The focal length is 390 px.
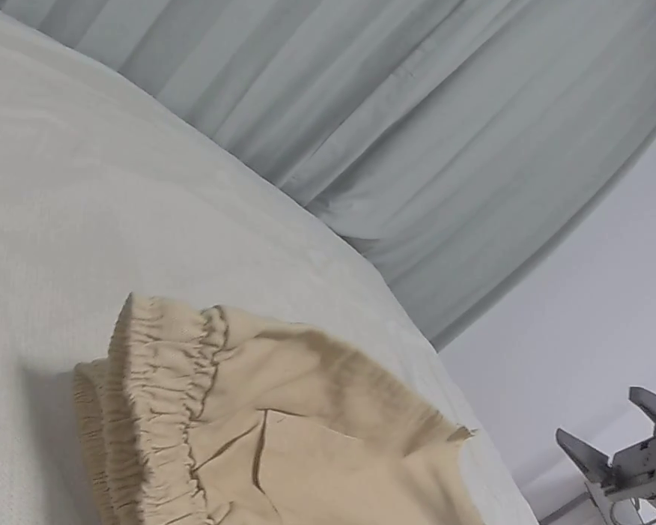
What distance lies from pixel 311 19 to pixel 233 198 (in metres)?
0.72

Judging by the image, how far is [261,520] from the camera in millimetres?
115

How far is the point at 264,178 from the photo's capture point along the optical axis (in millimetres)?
1324

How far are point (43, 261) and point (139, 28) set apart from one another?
99.2 centimetres

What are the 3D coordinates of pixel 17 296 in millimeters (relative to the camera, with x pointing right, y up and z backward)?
(-144, -10, -145)

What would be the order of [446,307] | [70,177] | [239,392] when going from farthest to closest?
1. [446,307]
2. [70,177]
3. [239,392]

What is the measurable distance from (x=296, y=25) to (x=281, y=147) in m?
0.39

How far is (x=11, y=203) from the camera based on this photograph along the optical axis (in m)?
0.19

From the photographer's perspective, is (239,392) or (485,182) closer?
(239,392)

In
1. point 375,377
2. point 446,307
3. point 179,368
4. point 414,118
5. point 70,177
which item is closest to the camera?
point 179,368

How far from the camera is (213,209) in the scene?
1.636 feet

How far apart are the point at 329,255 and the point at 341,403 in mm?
773

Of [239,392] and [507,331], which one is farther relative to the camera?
[507,331]

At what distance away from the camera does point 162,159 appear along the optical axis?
1.692 feet

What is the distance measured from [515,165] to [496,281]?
2.125 ft

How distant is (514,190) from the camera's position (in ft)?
5.84

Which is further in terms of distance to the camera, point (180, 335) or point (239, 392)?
point (239, 392)

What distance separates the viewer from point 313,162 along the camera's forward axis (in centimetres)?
133.0

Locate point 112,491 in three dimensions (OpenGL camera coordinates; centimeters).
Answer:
(-5.8, -6.4, -8.4)

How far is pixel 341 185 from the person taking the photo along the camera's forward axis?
146.8 centimetres

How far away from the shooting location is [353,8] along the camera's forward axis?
1.11 metres

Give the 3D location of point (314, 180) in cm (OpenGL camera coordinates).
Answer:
(-3.8, 27.7, -136.8)

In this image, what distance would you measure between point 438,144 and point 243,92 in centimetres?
73.0
